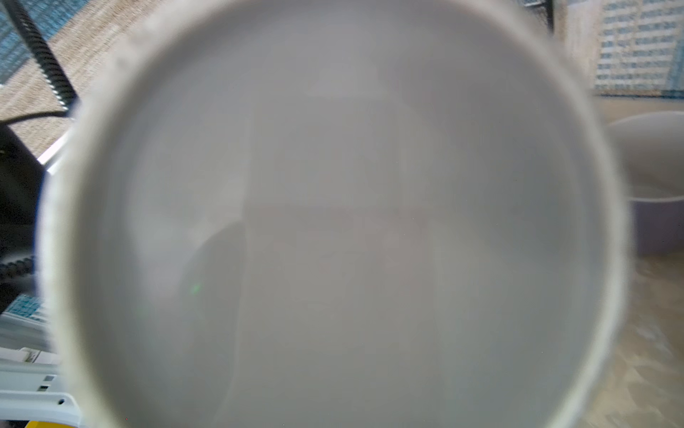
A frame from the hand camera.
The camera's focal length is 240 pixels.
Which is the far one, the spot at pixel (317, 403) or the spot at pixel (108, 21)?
The spot at pixel (108, 21)

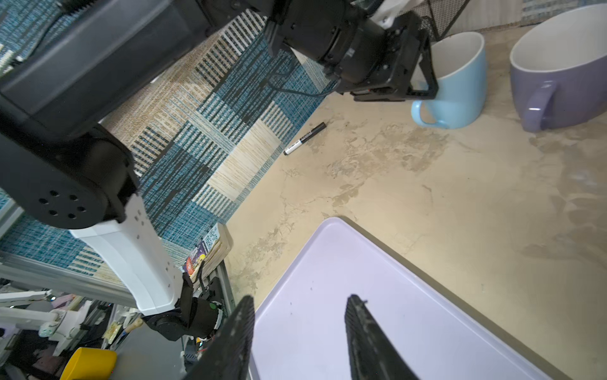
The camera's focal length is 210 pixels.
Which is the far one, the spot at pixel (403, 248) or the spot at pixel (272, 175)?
The spot at pixel (272, 175)

